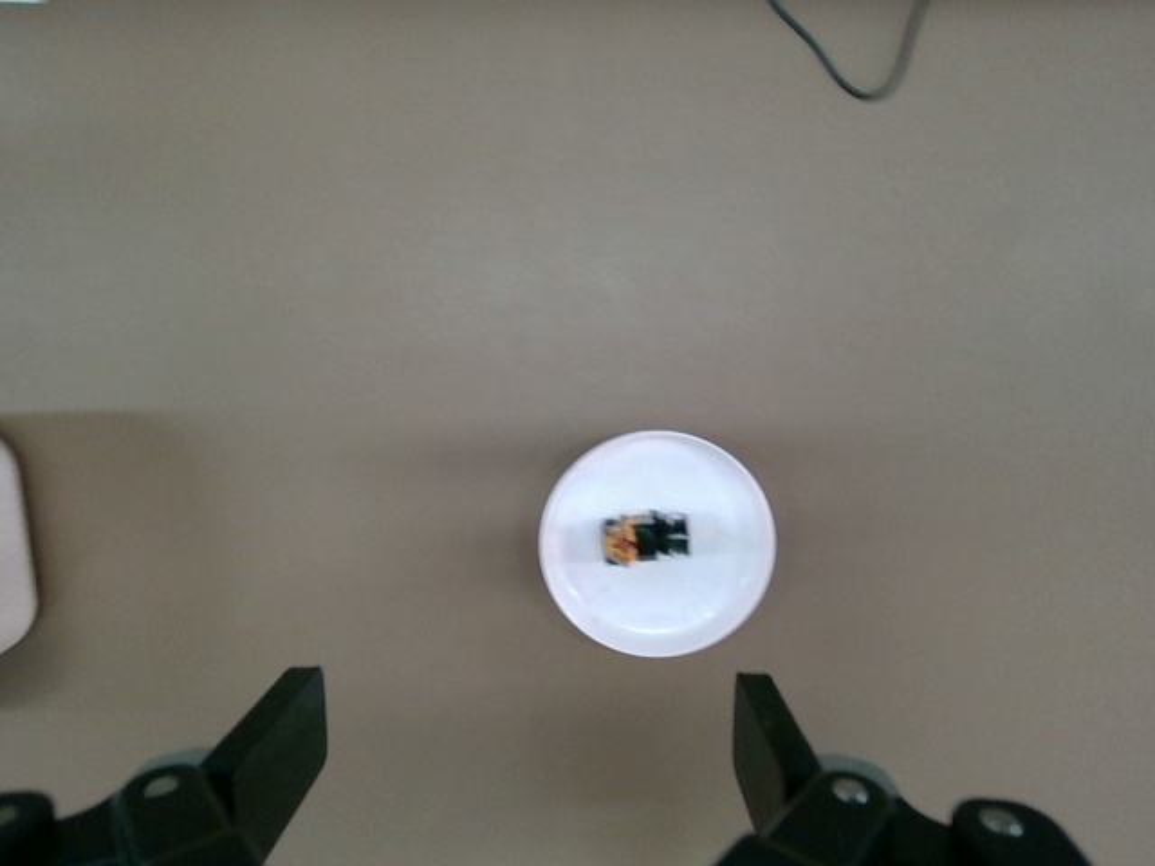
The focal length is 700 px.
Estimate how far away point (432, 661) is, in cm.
59.0
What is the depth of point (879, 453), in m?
0.558
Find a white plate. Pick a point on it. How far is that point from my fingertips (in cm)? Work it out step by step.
Where the fingertips would meet: pixel (536, 690), depth ≈ 16.4 cm
White plate: pixel (675, 605), depth ≈ 57.3 cm
Ahead = object depth - fingertip depth = 57.3 - 16.4 = 40.9 cm
Right of the fingertips ≈ 8.8 cm
Down from the fingertips ≈ 7.9 cm
Straight-line distance = √(ahead² + right² + down²) = √(40.9² + 8.8² + 7.9²) = 42.6 cm
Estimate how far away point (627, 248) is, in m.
0.542
